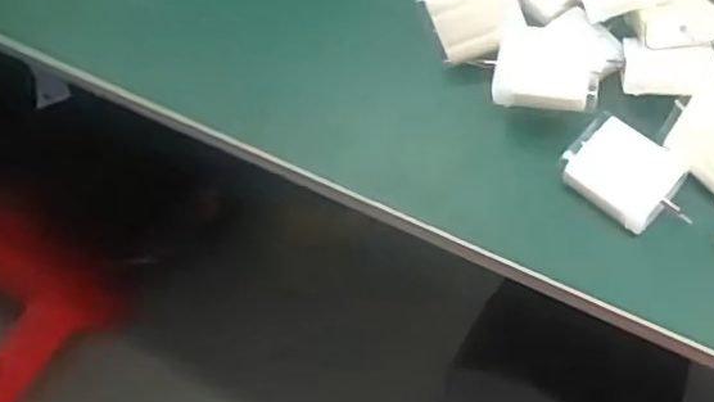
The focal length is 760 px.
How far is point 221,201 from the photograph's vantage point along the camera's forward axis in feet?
4.056

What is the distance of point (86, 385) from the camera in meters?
1.206

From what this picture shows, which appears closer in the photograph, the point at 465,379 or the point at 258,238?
the point at 465,379

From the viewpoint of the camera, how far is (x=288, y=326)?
1382 millimetres

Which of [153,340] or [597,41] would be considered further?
[153,340]

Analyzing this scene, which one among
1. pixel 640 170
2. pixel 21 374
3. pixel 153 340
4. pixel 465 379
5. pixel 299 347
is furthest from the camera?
pixel 299 347

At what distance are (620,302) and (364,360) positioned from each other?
1.134m

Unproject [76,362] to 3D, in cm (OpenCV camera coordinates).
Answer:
(-38.9, 22.6, 118.1)

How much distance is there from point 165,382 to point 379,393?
0.385 meters

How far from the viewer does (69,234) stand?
112.5cm

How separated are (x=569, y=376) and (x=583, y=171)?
18.6cm

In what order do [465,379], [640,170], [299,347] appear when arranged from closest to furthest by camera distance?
[640,170], [465,379], [299,347]

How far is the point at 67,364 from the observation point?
1170mm

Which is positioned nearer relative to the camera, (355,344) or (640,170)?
(640,170)

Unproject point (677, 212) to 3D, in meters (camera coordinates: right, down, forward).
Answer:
(0.150, 0.006, 0.337)

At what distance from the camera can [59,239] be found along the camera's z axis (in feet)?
3.651

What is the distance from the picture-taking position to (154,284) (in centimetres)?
122.6

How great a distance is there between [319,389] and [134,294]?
1.291ft

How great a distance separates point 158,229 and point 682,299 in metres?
0.982

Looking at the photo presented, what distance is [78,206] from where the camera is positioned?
1.120 metres

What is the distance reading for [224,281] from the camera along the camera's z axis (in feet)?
4.223

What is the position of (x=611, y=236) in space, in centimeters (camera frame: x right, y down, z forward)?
(12.2, 1.8, 35.1)

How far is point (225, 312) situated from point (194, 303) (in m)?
0.058
